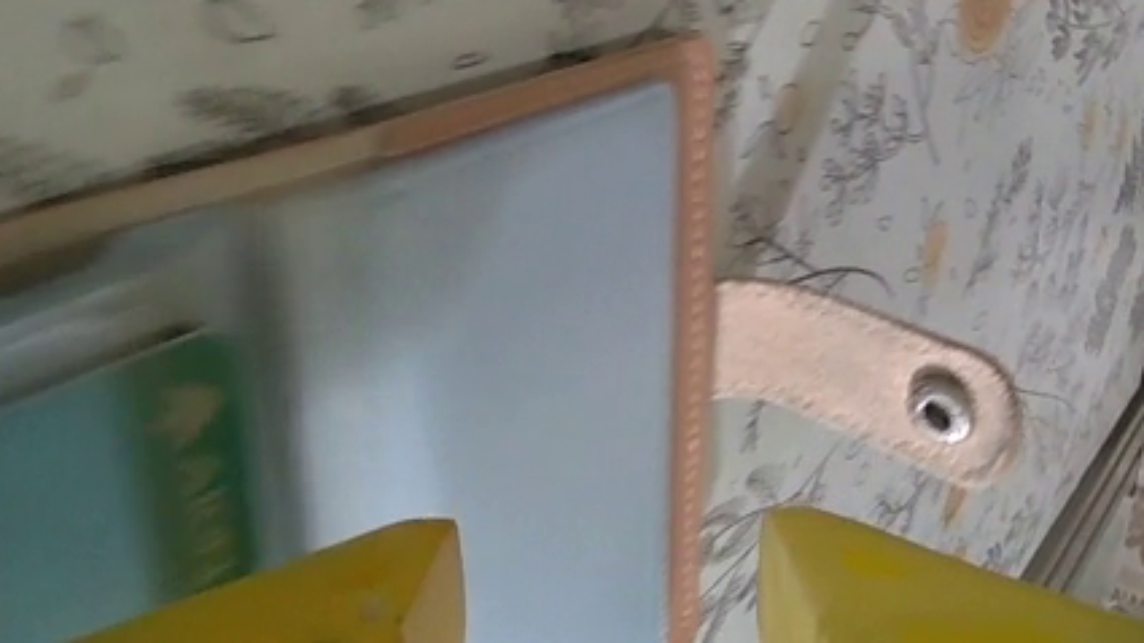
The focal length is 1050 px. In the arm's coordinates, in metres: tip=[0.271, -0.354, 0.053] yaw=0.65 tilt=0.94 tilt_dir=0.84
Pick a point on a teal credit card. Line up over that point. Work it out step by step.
Teal credit card: pixel (36, 523)
Spot straight below the gripper: (417, 475)
Gap right in the picture ≈ -0.037 m
Gap up in the picture ≈ 0.016 m (measured in the arm's xy plane; from this camera angle, the point appears below the landing spot)
Picture right, in the arm's axes = (cos(yaw), sin(yaw)) = (cos(0.65), sin(0.65)) = (0.796, 0.605)
Picture up, in the arm's axes = (-sin(yaw), cos(yaw)) = (-0.605, 0.796)
Move = gap right * picture right + gap up * picture up = -0.037 * (0.796, 0.605) + 0.016 * (-0.605, 0.796) = (-0.039, -0.010) m
Goal = tip + move = (0.271, -0.354) + (-0.039, -0.010) = (0.232, -0.364) m
Distance to move = sqrt((-0.039)^2 + (-0.010)^2) = 0.040 m
Lined up before moving (within 0.02 m)? 0.040 >= 0.02, so no
